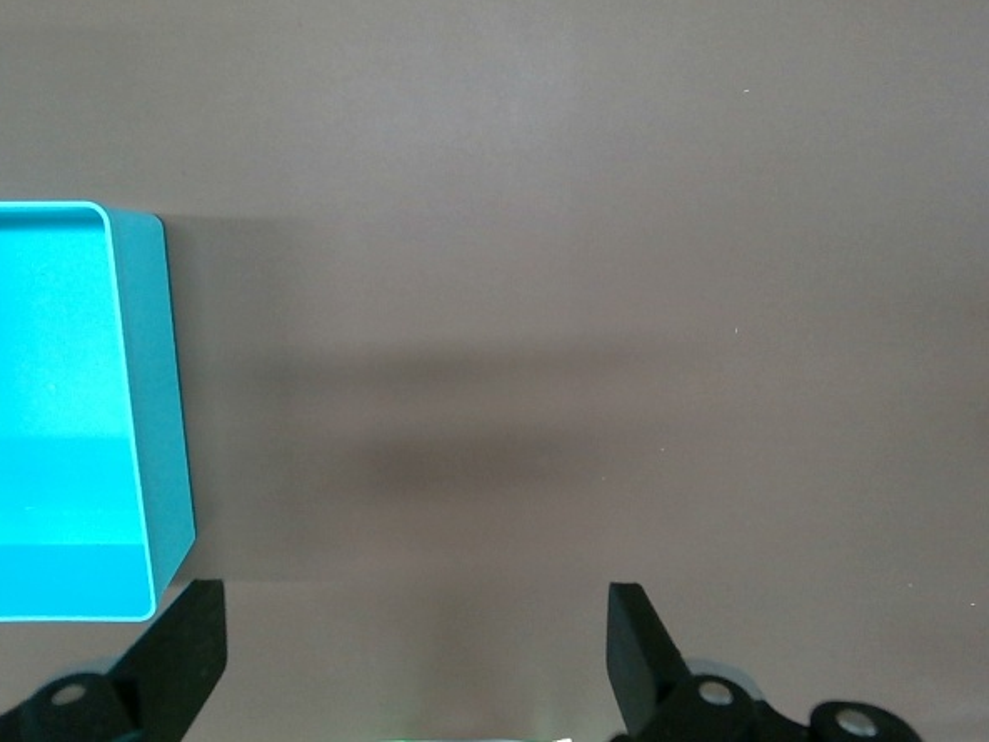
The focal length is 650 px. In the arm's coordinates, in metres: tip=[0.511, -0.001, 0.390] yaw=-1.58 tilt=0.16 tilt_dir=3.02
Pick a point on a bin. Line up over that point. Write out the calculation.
Bin: pixel (157, 394)
Going straight down, the gripper lands at: (455, 311)
Gap right in the picture ≈ -0.235 m
Gap up in the picture ≈ -0.052 m
Picture right, in the arm's axes = (cos(yaw), sin(yaw)) = (cos(-1.58), sin(-1.58)) = (-0.009, -1.000)
Picture up, in the arm's axes = (-sin(yaw), cos(yaw)) = (1.000, -0.009)
Move = gap right × picture right + gap up × picture up = -0.235 × (-0.009, -1.000) + (-0.052) × (1.000, -0.009) = (-0.050, 0.235) m
Target = tip + move = (0.511, -0.001) + (-0.050, 0.235) = (0.461, 0.234) m
Distance to move = √((-0.050)² + 0.235²) = 0.240 m
Lined up before the move (within 0.02 m)? 0.240 ≥ 0.02, so no
